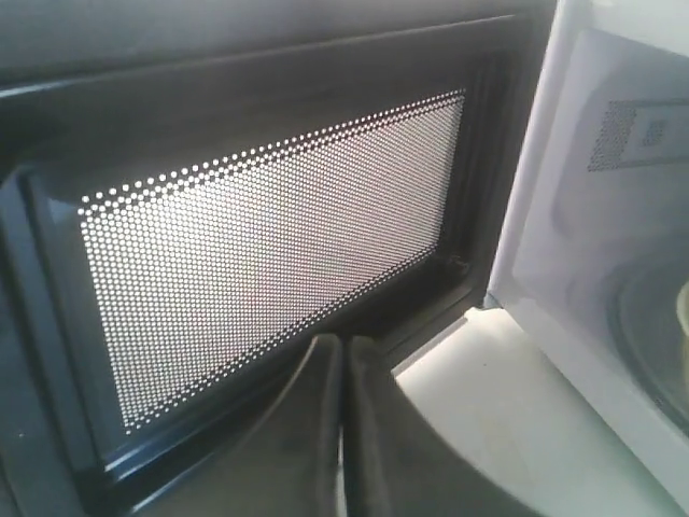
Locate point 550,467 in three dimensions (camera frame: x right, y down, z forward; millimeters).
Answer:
(115, 128, 297)

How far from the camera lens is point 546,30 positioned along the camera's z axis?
0.944ft

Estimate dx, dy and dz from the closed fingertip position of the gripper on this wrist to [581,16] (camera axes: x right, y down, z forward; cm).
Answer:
(11.8, -14.1, 14.4)

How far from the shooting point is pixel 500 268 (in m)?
0.348

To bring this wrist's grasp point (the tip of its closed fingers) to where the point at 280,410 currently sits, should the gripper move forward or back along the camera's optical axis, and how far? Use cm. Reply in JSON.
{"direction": "back", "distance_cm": 3.6}

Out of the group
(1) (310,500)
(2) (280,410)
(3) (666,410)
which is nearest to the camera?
(1) (310,500)

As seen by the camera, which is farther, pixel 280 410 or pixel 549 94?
pixel 549 94

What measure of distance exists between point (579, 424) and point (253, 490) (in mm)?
311

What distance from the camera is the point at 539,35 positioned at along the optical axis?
11.32 inches

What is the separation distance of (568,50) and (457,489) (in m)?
0.262

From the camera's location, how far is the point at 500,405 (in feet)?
1.091

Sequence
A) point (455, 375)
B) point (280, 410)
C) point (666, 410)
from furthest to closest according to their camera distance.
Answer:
point (455, 375) → point (666, 410) → point (280, 410)

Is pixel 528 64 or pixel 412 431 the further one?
pixel 528 64

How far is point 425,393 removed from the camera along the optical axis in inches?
13.31

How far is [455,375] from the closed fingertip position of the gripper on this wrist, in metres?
0.251

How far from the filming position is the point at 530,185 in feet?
1.022

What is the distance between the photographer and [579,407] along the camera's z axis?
33.1 cm

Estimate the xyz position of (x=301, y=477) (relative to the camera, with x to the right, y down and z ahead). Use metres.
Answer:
(-0.005, 0.030, 0.066)

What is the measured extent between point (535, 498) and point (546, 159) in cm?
18.2

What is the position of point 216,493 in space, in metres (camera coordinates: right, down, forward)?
(-0.014, 0.029, 0.061)

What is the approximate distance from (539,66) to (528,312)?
0.144 meters

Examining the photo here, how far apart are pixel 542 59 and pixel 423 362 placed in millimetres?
202

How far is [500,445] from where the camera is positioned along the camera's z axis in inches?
12.12

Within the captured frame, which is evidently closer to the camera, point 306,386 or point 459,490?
point 459,490

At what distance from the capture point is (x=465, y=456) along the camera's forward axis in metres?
0.300

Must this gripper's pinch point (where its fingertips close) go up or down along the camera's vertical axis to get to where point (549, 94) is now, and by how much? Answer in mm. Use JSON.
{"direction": "up", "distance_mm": 107}

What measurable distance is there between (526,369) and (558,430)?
1.85 inches
